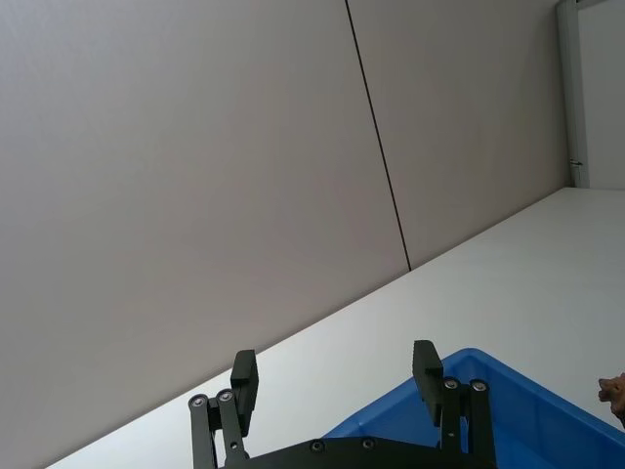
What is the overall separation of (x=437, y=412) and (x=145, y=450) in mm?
397

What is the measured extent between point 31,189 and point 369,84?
0.448 meters

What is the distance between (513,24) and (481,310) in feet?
1.661

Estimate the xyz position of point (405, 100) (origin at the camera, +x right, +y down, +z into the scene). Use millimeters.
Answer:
(143, -200, 598)

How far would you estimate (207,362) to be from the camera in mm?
512

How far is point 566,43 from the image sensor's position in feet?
2.285

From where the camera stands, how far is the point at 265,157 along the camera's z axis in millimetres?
512

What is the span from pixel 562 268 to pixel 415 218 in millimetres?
222

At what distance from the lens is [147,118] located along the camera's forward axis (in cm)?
44.2

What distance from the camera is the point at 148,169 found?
450 mm

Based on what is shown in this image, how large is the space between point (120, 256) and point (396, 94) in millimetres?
449

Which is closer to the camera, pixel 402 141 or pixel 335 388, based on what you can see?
pixel 335 388

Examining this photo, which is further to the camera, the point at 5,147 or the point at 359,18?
the point at 359,18

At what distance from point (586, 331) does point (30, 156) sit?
0.620 metres

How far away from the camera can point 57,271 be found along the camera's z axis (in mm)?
417

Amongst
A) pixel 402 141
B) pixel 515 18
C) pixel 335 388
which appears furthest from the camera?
pixel 515 18

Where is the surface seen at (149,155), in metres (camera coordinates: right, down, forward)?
(-0.192, -0.085, 0.448)

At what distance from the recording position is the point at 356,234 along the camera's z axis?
0.595 metres

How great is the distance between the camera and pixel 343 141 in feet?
1.841

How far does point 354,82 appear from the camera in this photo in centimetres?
55.5

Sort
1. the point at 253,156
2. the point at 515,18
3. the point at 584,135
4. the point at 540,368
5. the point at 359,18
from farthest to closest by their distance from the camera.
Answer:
the point at 584,135 > the point at 515,18 > the point at 359,18 > the point at 253,156 > the point at 540,368

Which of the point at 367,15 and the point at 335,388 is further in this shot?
the point at 367,15

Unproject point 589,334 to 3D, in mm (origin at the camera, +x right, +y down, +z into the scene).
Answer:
(295, 114, 408)
